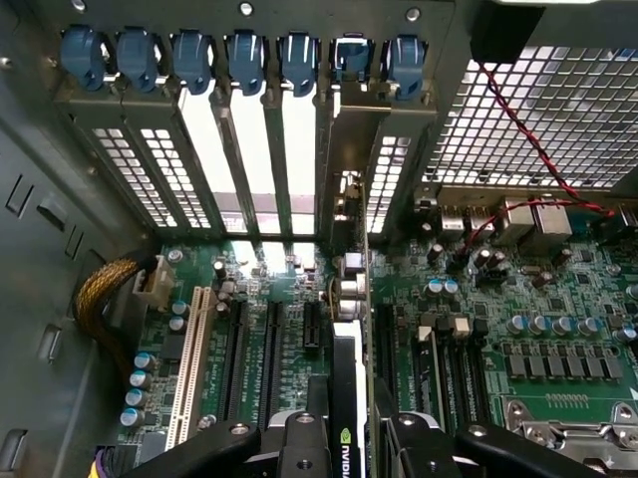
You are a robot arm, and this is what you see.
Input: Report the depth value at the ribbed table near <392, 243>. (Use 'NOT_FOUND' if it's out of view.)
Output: NOT_FOUND
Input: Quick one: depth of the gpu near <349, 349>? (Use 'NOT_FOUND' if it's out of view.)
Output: 0.148 metres
